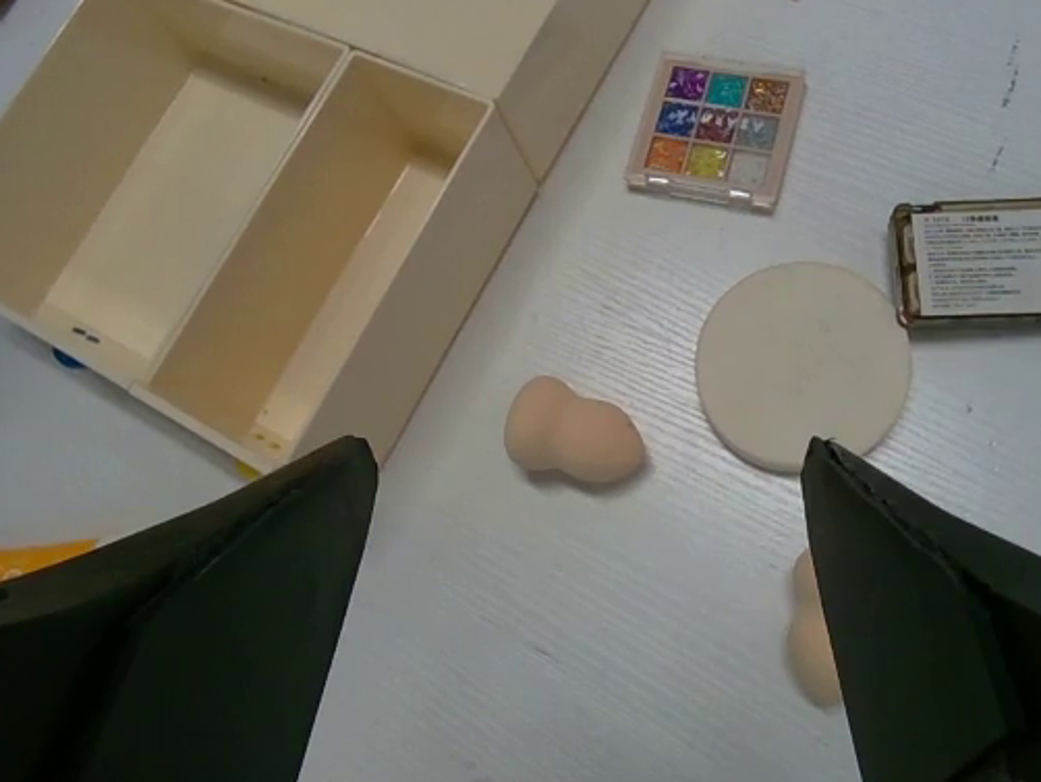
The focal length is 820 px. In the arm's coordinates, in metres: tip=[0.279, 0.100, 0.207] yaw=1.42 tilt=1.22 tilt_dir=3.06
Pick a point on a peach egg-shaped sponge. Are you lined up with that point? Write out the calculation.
Peach egg-shaped sponge: pixel (571, 436)
Where the gripper would land if it went straight down: (689, 560)
Offset right in the image ≈ -0.043 m
Offset up in the image ≈ 0.044 m
Image right, in the arm's axes = (cos(yaw), sin(yaw)) = (cos(1.42), sin(1.42)) = (0.150, 0.989)
Image up, in the arm's axes = (-sin(yaw), cos(yaw)) = (-0.989, 0.150)
Move = offset right * image right + offset up * image up = -0.043 * (0.150, 0.989) + 0.044 * (-0.989, 0.150) = (-0.050, -0.036) m
Target = tip + move = (0.279, 0.100) + (-0.050, -0.036) = (0.229, 0.064) m
Distance to move = sqrt((-0.050)^2 + (-0.036)^2) = 0.062 m
Lined up (within 0.02 m)? 0.062 >= 0.02, so no
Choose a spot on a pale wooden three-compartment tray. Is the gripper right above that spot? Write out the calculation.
Pale wooden three-compartment tray: pixel (581, 25)
Where the gripper would land if it went straight down: (689, 560)
Offset right in the image ≈ -0.039 m
Offset up in the image ≈ 0.225 m
Image right, in the arm's axes = (cos(yaw), sin(yaw)) = (cos(1.42), sin(1.42)) = (0.150, 0.989)
Image up, in the arm's axes = (-sin(yaw), cos(yaw)) = (-0.989, 0.150)
Move = offset right * image right + offset up * image up = -0.039 * (0.150, 0.989) + 0.225 * (-0.989, 0.150) = (-0.228, -0.005) m
Target = tip + move = (0.279, 0.100) + (-0.228, -0.005) = (0.051, 0.095) m
Distance to move = sqrt((-0.228)^2 + (-0.005)^2) = 0.228 m
Lined up (within 0.02 m)? 0.228 >= 0.02, so no
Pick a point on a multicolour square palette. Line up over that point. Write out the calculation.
Multicolour square palette: pixel (710, 131)
Where the gripper would land if it went straight down: (689, 560)
Offset right in the image ≈ 0.013 m
Offset up in the image ≈ 0.193 m
Image right, in the arm's axes = (cos(yaw), sin(yaw)) = (cos(1.42), sin(1.42)) = (0.150, 0.989)
Image up, in the arm's axes = (-sin(yaw), cos(yaw)) = (-0.989, 0.150)
Move = offset right * image right + offset up * image up = 0.013 * (0.150, 0.989) + 0.193 * (-0.989, 0.150) = (-0.189, 0.042) m
Target = tip + move = (0.279, 0.100) + (-0.189, 0.042) = (0.090, 0.142) m
Distance to move = sqrt((-0.189)^2 + 0.042^2) = 0.194 m
Lined up already (within 0.02 m)? 0.194 >= 0.02, so no
